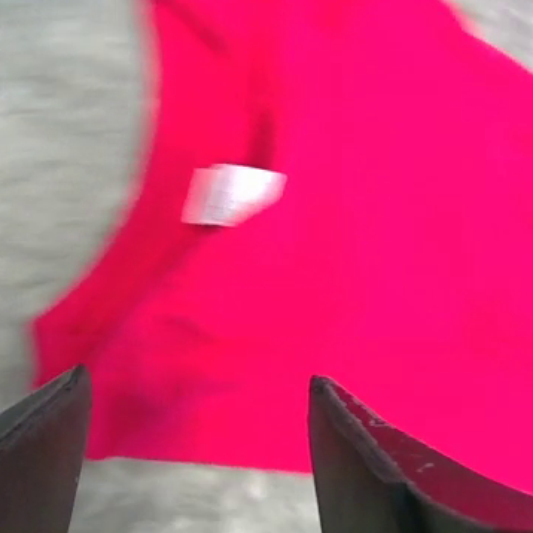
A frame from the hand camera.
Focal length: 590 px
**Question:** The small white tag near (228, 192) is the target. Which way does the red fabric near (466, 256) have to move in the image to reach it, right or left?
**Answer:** left

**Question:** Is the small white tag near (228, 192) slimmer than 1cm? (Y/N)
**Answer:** N

